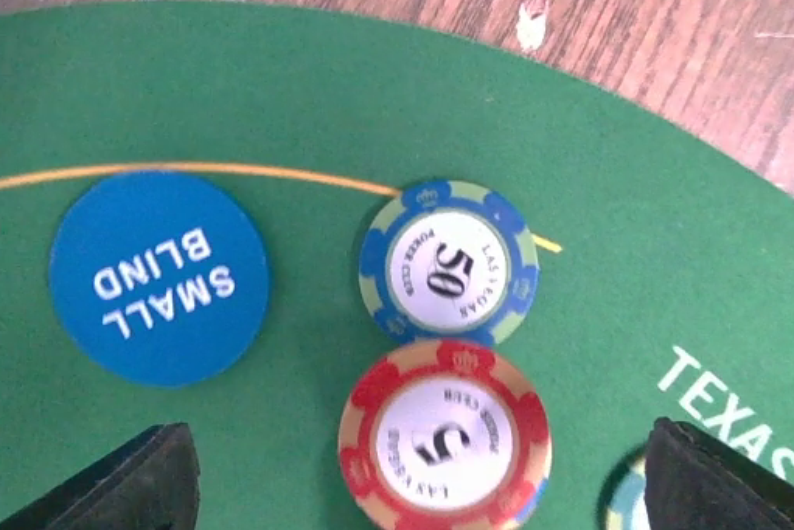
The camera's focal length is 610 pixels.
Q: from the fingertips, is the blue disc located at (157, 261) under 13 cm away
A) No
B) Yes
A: B
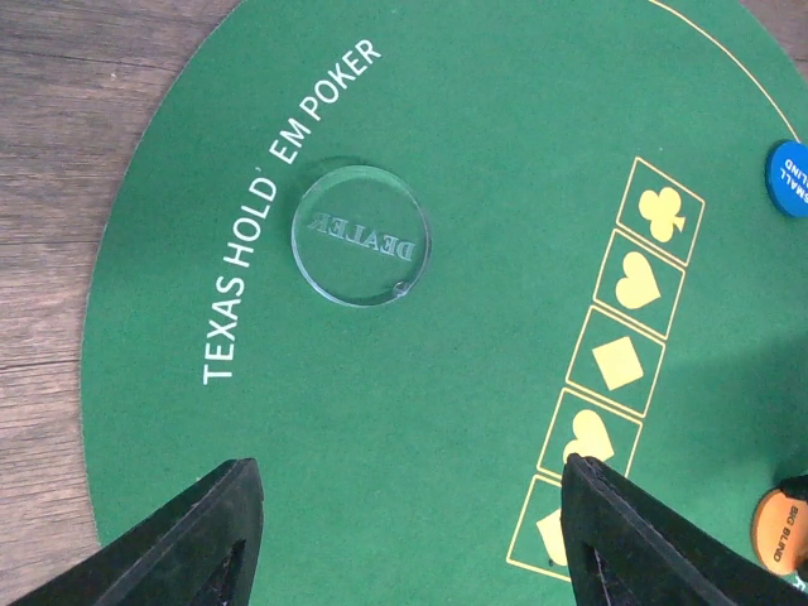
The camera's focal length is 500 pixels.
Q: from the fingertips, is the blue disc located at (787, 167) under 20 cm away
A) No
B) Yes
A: A
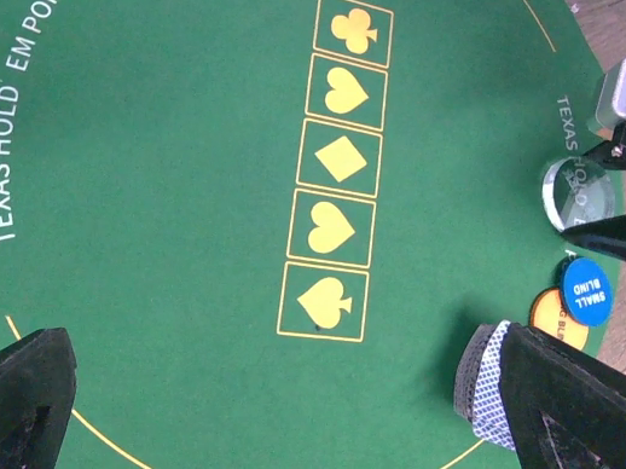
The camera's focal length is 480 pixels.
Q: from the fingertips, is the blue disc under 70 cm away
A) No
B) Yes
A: B
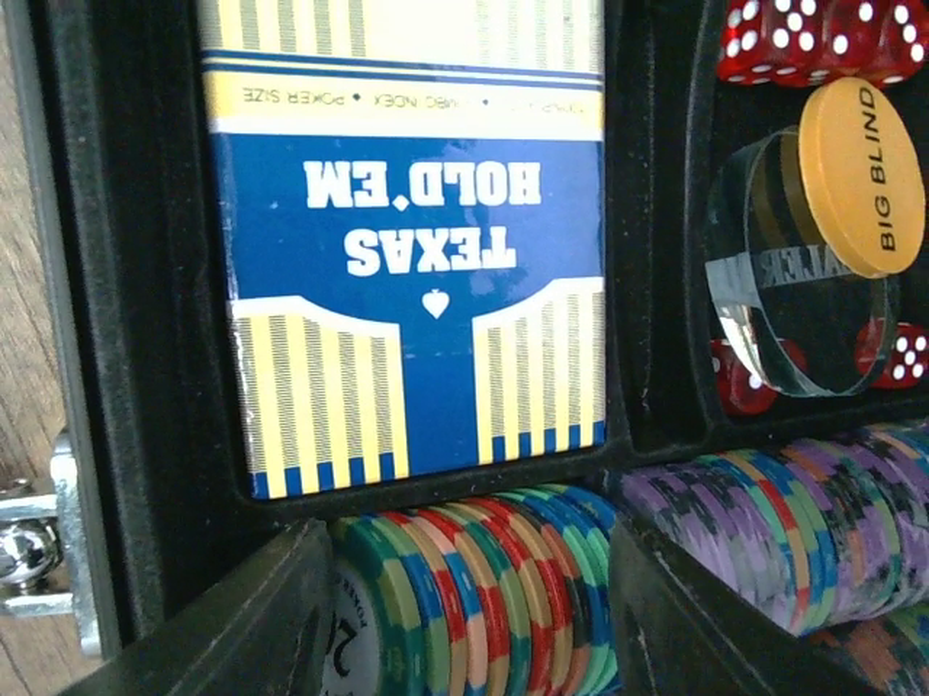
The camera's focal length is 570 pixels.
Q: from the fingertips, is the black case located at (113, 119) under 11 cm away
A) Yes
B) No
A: A
